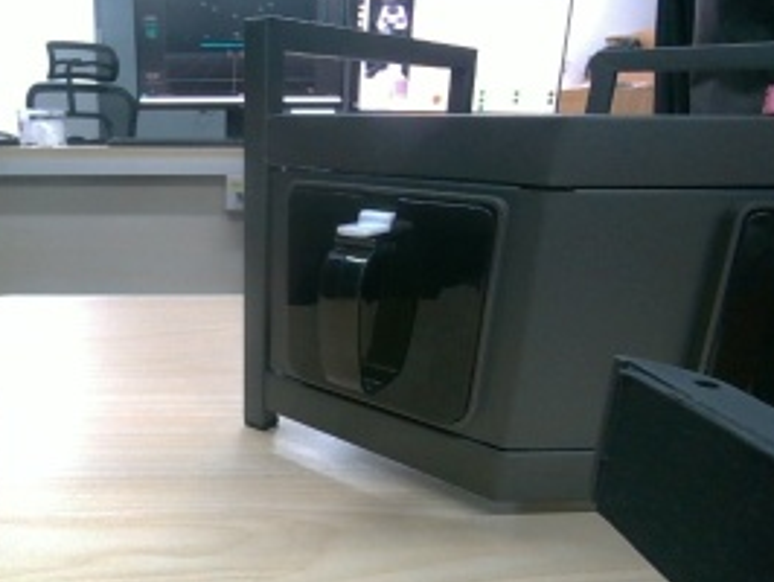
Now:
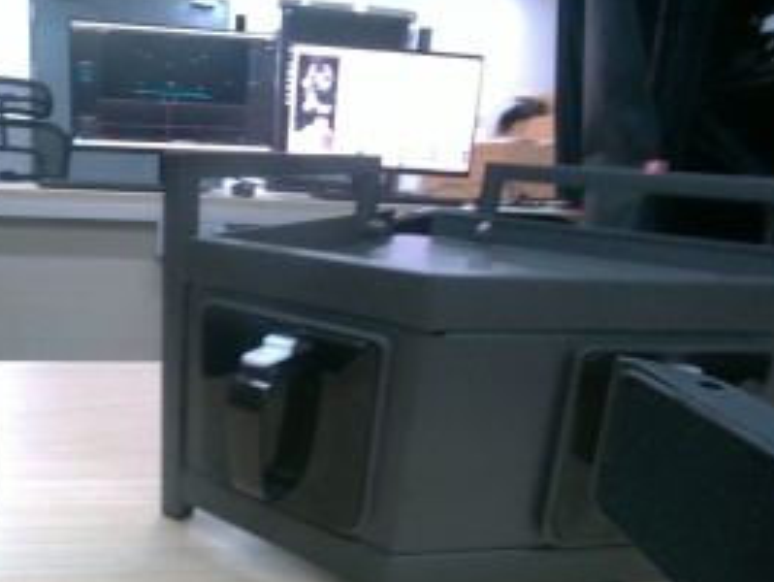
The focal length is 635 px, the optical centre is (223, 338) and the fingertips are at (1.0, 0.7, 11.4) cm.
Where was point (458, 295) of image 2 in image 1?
[589, 143]
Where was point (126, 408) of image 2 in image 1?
[204, 334]
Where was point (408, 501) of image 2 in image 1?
[522, 389]
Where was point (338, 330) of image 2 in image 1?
[444, 196]
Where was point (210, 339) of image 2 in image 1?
[298, 224]
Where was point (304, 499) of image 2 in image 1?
[403, 393]
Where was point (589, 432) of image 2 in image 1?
[748, 304]
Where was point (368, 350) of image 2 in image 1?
[479, 216]
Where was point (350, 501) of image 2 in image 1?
[457, 392]
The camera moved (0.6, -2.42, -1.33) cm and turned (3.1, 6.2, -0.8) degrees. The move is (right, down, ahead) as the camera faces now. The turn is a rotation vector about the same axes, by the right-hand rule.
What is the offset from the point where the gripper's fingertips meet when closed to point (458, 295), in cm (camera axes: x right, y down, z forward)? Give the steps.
Same point in image 1: (589, 143)
Lens distortion: small
With the camera's turn undone = (589, 143) rotated by (-3.1, -6.2, 0.8) degrees = (500, 194)
Shift in y = 194 − 295 = -101 px
Pixels from centre = 194 − 338 = -144 px
Depth = (focal length × move down − pixels from centre × move ahead) / shift = (635 × (-2.42) − (-144) × (-1.33)) / (-101) = (-1536.7 − 191.52) / (-101) = -1728.22 / (-101) = 17.1 cm
Right of the camera = (x − centre x) × depth / focal length = (458 − 223) × 17.1 / 635 = 6.3 cm
Down from the camera = (y − centre y) × depth / focal length = (295 − 338) × 17.1 / 635 = -1.2 cm
From the fingertips = (right, down, depth) − fingertips = (6.3, -1.2, 17.1) − (1.0, 0.7, 11.4) = (5.3, -1.9, 5.7) cm
If I closed now, would that point be between the fingertips? no
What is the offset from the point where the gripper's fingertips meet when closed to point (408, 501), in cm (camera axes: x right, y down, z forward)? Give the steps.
Same point in image 1: (522, 389)
Lens distortion: small
With the camera's turn undone = (522, 389) rotated by (-3.1, -6.2, 0.8) degrees = (442, 424)
Shift in y = 424 − 501 = -77 px
Pixels from centre = 424 − 338 = 86 px
Depth = (focal length × move down − pixels from centre × move ahead) / shift = (635 × (-2.42) − 86 × (-1.33)) / (-77) = (-1536.7 − (-114.38)) / (-77) = -1422.32 / (-77) = 18.5 cm
Right of the camera = (x − centre x) × depth / focal length = (408 − 223) × 18.5 / 635 = 5.4 cm
Down from the camera = (y − centre y) × depth / focal length = (501 − 338) × 18.5 / 635 = 4.7 cm
From the fingertips = (right, down, depth) − fingertips = (5.4, 4.7, 18.5) − (1.0, 0.7, 11.4) = (4.4, 4.0, 7.1) cm
If I closed now, would that point be between the fingertips? no
